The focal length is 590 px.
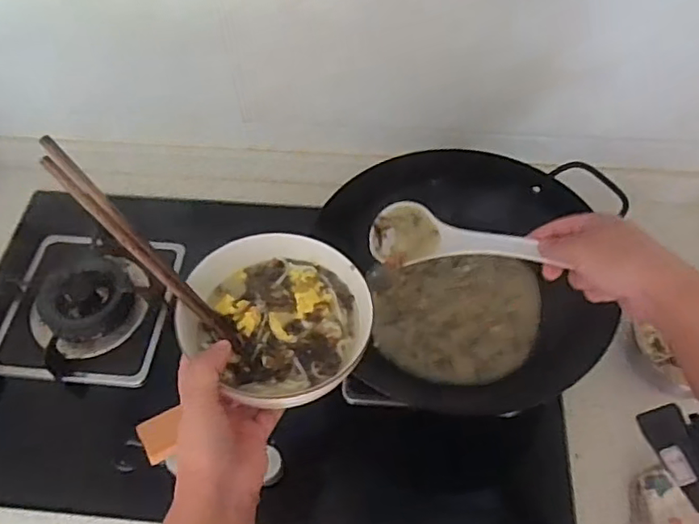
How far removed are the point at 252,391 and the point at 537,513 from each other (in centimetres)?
59.1

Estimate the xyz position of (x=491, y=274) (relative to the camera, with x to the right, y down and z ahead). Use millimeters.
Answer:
(172, 15, 709)

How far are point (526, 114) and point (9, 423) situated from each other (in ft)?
2.754

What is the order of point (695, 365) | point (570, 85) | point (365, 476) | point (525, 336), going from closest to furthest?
point (695, 365), point (525, 336), point (570, 85), point (365, 476)

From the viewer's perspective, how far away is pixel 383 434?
0.867 meters

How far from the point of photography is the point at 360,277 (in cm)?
48.7

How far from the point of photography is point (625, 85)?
2.496 feet

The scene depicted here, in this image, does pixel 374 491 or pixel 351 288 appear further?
pixel 374 491

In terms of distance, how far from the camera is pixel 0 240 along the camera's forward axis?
0.855 m

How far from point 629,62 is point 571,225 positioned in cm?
38.4

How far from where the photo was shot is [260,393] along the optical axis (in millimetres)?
441

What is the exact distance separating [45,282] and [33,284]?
28 mm

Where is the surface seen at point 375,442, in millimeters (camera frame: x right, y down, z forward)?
(39, 266, 865)

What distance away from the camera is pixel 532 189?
0.688 meters

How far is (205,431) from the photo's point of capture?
39.6 cm

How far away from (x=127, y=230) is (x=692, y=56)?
0.675 meters

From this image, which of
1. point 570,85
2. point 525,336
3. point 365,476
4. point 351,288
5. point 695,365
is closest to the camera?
point 695,365

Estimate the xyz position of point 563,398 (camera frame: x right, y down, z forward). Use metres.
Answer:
(0.253, 0.161, 0.694)

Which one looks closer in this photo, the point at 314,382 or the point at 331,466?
the point at 314,382

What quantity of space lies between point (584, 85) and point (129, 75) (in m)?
0.623

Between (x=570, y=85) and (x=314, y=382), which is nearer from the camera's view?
(x=314, y=382)

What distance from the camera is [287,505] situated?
816mm

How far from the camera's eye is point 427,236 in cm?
55.5
